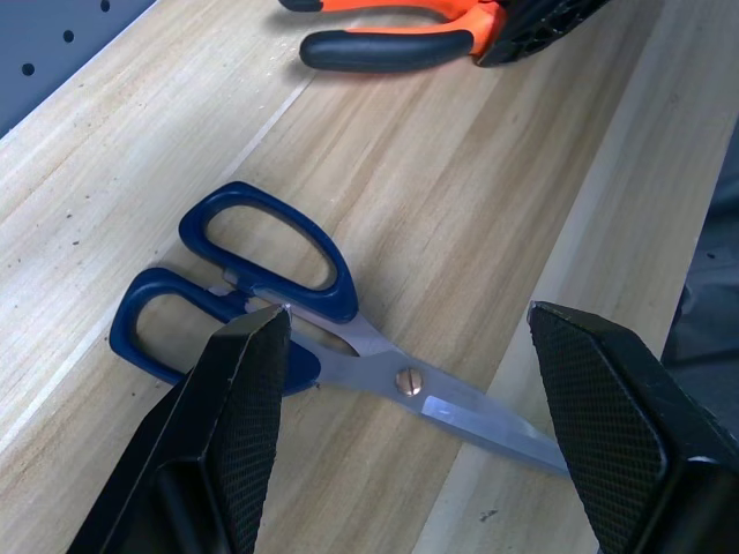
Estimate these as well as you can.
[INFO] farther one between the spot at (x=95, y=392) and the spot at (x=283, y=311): the spot at (x=95, y=392)
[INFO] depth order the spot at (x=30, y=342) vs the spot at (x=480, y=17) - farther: the spot at (x=480, y=17)
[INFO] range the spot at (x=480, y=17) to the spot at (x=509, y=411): 182 mm
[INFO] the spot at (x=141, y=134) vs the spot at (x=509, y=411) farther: the spot at (x=141, y=134)
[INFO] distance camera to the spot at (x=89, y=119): 213 mm
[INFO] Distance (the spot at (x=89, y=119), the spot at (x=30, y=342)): 109 mm
